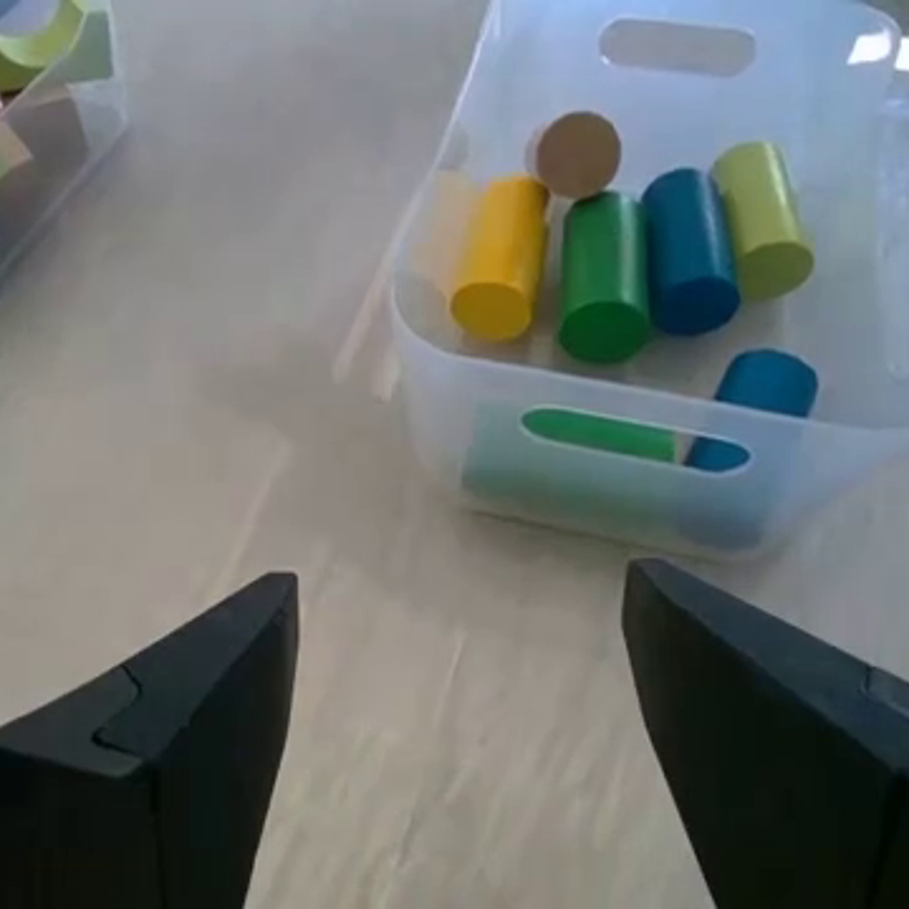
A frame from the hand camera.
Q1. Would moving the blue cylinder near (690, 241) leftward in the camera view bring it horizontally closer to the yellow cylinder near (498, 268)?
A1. yes

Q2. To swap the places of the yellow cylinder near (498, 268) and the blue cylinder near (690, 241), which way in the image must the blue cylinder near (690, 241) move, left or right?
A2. left

